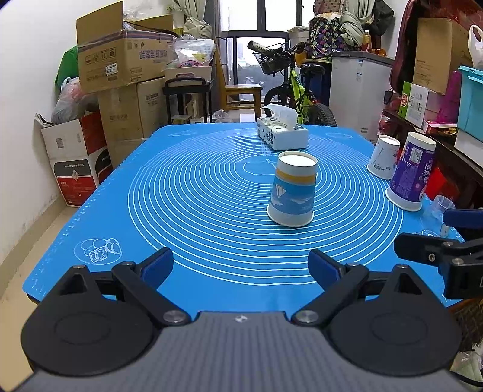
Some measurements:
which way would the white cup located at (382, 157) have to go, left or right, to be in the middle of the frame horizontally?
left
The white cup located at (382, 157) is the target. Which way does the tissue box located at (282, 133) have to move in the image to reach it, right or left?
right
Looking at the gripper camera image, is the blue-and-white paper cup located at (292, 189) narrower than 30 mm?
no
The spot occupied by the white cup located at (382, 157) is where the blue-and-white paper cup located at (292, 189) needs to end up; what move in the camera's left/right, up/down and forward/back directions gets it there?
right: 219 mm, up: 70 mm, forward: 114 mm
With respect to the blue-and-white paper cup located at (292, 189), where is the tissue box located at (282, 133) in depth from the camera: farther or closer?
farther
